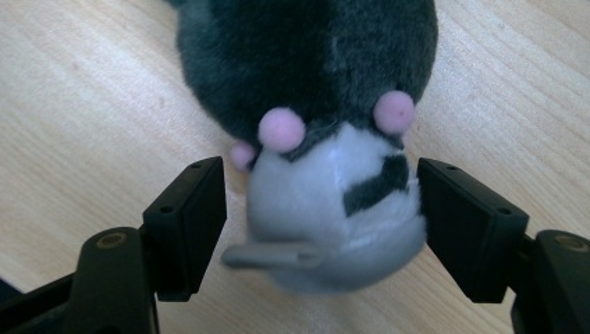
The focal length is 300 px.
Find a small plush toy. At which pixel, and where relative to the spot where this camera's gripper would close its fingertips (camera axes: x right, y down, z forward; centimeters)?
(327, 139), offset (-0.1, -1.5, -3.9)

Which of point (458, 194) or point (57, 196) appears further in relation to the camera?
point (57, 196)

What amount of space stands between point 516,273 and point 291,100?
65 millimetres

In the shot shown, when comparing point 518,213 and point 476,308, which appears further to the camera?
point 476,308

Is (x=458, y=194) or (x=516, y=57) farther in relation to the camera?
(x=516, y=57)

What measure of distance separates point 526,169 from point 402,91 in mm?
76

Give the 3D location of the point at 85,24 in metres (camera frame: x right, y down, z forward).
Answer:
(-0.076, -0.053, 0.110)

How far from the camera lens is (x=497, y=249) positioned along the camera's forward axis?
0.223ft

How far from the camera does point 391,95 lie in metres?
0.077

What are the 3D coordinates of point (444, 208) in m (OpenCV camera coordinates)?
(0.041, 0.011, 0.082)

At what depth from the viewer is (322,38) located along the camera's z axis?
7.2 centimetres

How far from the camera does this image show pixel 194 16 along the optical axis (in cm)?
7.7

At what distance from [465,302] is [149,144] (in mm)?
146

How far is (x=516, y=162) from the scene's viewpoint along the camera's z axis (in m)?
0.117

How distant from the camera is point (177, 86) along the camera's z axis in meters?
0.114

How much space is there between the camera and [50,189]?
12.1 cm

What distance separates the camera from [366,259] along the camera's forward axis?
0.074m

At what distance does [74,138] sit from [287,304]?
4.32 inches
